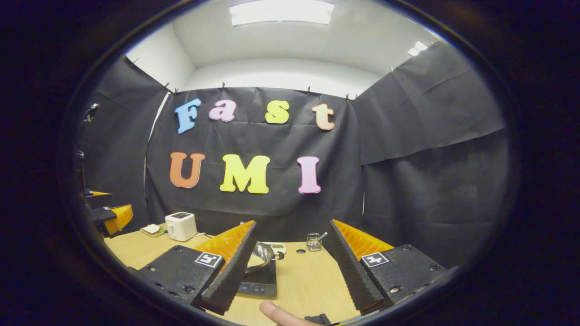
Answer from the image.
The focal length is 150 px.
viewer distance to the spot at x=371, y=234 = 81.0 centimeters
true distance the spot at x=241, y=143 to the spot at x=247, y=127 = 15.7 centimeters
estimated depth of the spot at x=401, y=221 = 59.6 centimeters
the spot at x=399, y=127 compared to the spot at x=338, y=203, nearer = the spot at x=399, y=127
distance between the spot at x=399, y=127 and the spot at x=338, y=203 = 74.7 centimeters
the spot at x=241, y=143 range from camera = 105.6 centimeters
